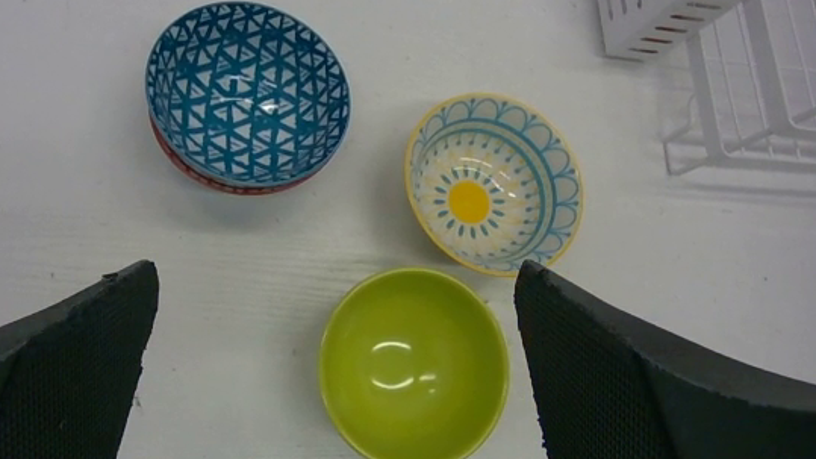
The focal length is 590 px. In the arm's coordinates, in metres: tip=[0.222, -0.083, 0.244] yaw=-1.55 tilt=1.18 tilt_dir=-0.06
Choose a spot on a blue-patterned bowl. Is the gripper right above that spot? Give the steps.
Blue-patterned bowl: at (492, 171)
Where the gripper would land: (267, 366)
Error right in the picture ≈ 0.153 m
Error up in the picture ≈ 0.137 m
Picture right, in the arm's axes = (cos(yaw), sin(yaw)) = (cos(-1.55), sin(-1.55)) = (0.021, -1.000)
Picture up, in the arm's axes = (-sin(yaw), cos(yaw)) = (1.000, 0.021)
Move = error right * picture right + error up * picture up = 0.153 * (0.021, -1.000) + 0.137 * (1.000, 0.021) = (0.140, -0.150) m
New position = tip + move = (0.222, -0.083) + (0.140, -0.150) = (0.362, -0.233) m
Distance to move = sqrt(0.140^2 + (-0.150)^2) = 0.205 m
Lined up (within 0.02 m)? 0.205 >= 0.02, so no
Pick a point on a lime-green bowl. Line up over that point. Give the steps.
Lime-green bowl: at (415, 352)
Where the gripper would land: (267, 366)
Error right in the picture ≈ 0.090 m
Error up in the picture ≈ 0.009 m
Picture right, in the arm's axes = (cos(yaw), sin(yaw)) = (cos(-1.55), sin(-1.55)) = (0.021, -1.000)
Picture up, in the arm's axes = (-sin(yaw), cos(yaw)) = (1.000, 0.021)
Move = error right * picture right + error up * picture up = 0.090 * (0.021, -1.000) + 0.009 * (1.000, 0.021) = (0.011, -0.090) m
New position = tip + move = (0.222, -0.083) + (0.011, -0.090) = (0.233, -0.173) m
Distance to move = sqrt(0.011^2 + (-0.090)^2) = 0.091 m
Lined up before moving (within 0.02 m)? 0.091 >= 0.02, so no
